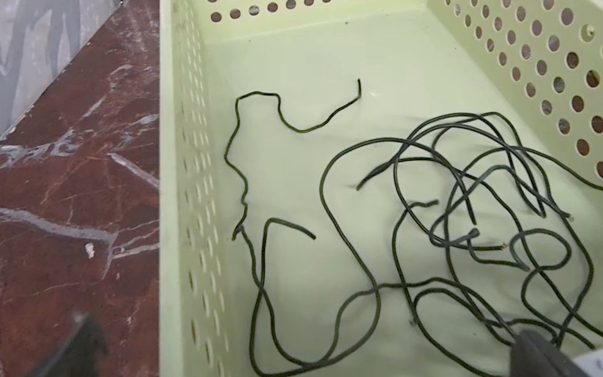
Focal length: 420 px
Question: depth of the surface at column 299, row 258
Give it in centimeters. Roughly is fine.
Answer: 22 centimeters

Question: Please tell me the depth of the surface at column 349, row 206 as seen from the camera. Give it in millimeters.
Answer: 232 millimeters

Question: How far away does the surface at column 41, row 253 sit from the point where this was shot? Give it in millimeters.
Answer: 227 millimeters

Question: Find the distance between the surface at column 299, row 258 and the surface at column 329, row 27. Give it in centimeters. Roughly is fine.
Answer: 19 centimeters

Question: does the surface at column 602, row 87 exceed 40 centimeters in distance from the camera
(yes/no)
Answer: No

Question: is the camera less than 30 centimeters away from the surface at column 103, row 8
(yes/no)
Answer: No

